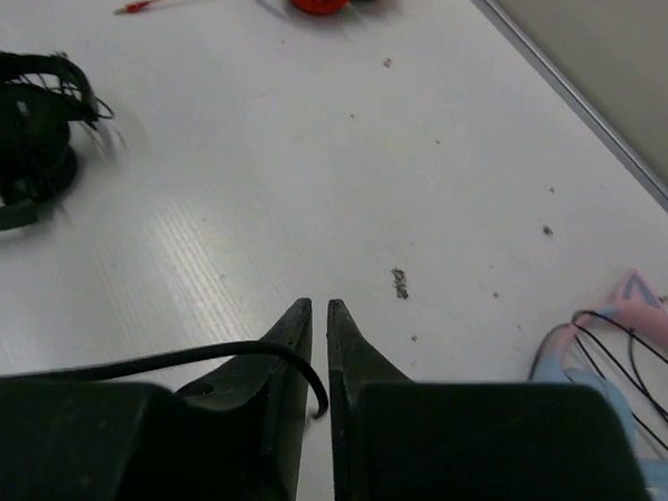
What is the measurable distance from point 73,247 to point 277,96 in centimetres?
23.9

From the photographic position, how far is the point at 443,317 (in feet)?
1.246

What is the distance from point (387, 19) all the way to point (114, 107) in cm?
32.7

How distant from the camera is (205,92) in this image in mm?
442

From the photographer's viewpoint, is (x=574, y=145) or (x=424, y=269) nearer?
(x=424, y=269)

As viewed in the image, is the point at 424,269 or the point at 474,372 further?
the point at 424,269

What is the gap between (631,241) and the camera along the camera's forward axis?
1.462 feet

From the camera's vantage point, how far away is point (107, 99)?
1.383 feet

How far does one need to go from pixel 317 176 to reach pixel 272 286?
0.388 feet

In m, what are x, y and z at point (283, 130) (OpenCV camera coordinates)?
(-0.051, -0.119, 0.437)

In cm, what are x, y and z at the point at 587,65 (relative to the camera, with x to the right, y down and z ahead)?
(30.8, -22.5, 52.8)

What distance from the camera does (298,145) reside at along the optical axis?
1.418 ft

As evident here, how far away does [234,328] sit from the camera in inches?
13.77

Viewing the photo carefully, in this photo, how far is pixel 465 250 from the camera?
411 millimetres

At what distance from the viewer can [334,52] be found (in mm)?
492

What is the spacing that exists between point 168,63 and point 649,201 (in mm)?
532

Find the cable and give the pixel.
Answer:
[192, 352]

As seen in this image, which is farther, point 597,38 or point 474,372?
point 597,38
